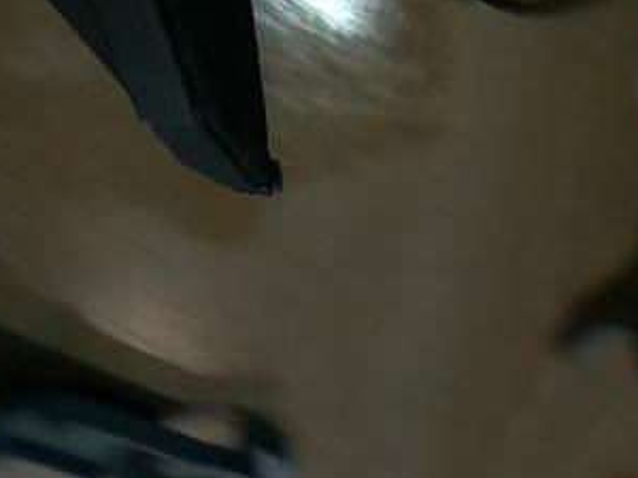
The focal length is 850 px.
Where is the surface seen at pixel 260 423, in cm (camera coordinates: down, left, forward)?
(7.6, 2.4, 35.2)

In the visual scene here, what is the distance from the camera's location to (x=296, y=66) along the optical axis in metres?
0.21

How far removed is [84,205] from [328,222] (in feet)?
0.23

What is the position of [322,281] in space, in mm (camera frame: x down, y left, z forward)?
(14, -2, 281)

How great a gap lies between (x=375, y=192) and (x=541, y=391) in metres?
0.14

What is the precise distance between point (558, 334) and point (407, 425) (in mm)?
87

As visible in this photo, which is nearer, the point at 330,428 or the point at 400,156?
the point at 400,156

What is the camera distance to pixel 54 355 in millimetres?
315

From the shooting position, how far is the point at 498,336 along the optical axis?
11.92 inches

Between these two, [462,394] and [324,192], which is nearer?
[324,192]

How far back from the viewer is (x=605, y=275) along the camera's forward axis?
0.27 metres

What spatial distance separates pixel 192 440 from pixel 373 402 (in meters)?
0.07

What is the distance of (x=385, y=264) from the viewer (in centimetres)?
27.3

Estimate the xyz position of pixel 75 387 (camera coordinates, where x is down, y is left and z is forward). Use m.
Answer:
(0.056, 0.089, 0.328)

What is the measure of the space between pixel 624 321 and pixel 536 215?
70 mm

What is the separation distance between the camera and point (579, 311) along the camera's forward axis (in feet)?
0.95

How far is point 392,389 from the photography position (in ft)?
1.09

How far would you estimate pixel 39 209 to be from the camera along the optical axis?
25.9 centimetres

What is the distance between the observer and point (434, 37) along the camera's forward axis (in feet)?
0.67

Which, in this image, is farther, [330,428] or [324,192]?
[330,428]

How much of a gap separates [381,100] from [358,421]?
17.3 centimetres
